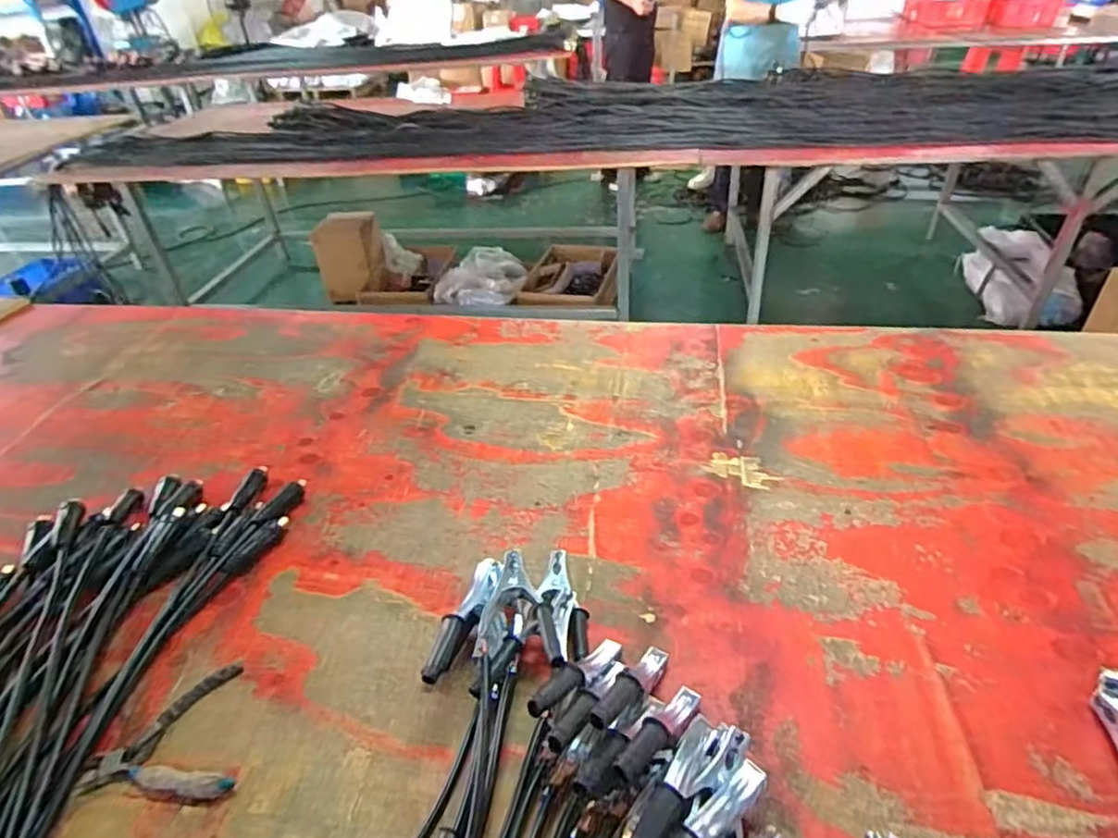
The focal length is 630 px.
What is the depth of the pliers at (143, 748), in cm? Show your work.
Opposite edges: (77, 783), (236, 782)
Physical size parallel to the image plane ~ 15.1 cm
Apparent size = sqrt((236 - 77)**2 + (783 - 782)**2) = 159 px
Depth = focal length * physical size / apparent size = 630 * 15.1 / 159 = 59.8 cm
